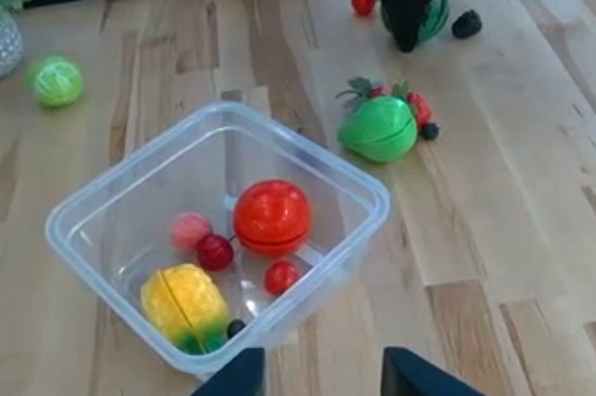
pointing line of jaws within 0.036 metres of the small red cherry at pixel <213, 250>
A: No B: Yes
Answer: A: No
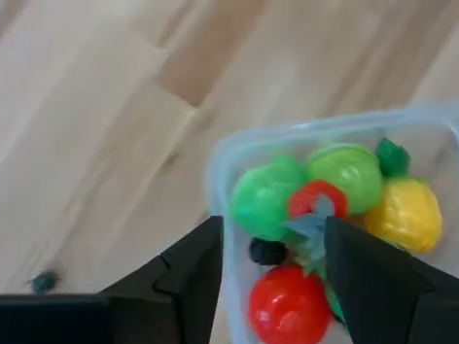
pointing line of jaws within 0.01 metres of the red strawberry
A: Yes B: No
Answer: B: No
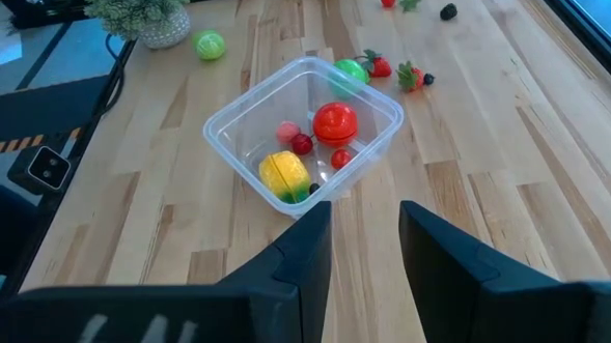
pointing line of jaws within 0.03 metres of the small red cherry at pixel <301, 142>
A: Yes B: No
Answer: B: No
